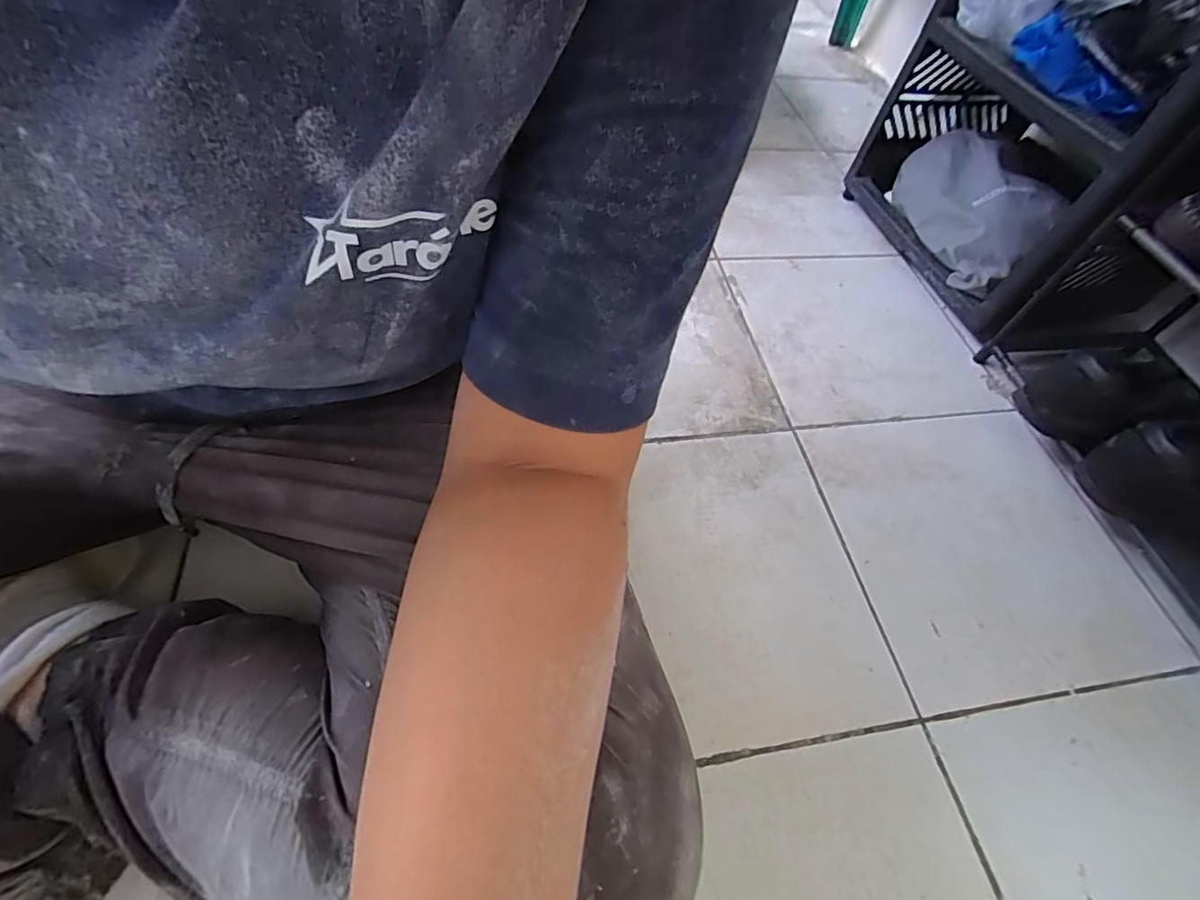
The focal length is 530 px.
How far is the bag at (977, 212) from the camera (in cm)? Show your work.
Endpoints: (918, 148), (1021, 258)
Actual size: about 20.9 cm
Size in pixels = sqrt((1021 - 918)^2 + (258 - 148)^2) = 151 px
Depth = focal length * actual size / size in pixels = 530 * 20.9 / 151 = 73.4 cm
